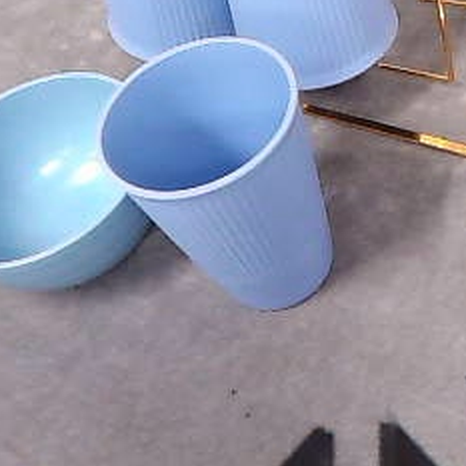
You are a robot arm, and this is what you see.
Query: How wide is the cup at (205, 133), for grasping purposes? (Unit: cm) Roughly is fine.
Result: The real-world width of the cup at (205, 133) is close to 7 cm.
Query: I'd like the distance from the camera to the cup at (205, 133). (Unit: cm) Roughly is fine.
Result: The camera is separated from the cup at (205, 133) by 39 cm.
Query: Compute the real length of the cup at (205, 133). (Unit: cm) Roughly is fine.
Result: A ruler laid along the cup at (205, 133) would read about 12 cm.
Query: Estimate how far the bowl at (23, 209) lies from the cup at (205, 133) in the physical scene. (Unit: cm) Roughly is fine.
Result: distance from the cup at (205, 133) to the bowl at (23, 209) is roughly 14 cm
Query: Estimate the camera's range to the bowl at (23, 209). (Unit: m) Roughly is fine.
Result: The estimated depth of the bowl at (23, 209) from the camera is 0.47 m.
